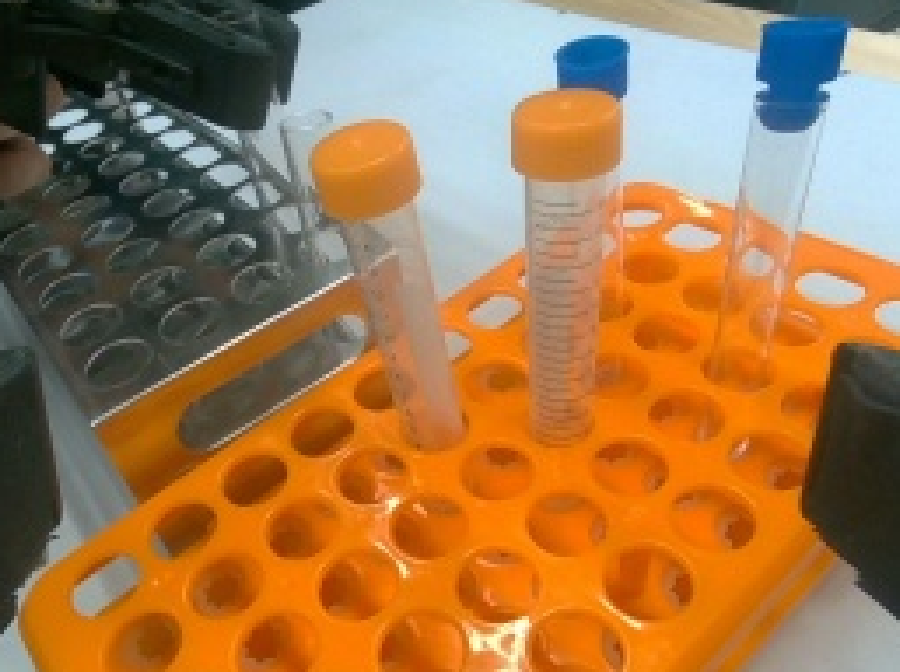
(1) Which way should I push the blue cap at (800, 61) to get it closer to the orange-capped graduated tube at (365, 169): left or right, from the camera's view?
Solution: left
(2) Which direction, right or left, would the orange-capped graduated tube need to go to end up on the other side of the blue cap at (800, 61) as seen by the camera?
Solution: right
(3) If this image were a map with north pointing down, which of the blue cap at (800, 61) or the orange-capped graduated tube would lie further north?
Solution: the orange-capped graduated tube
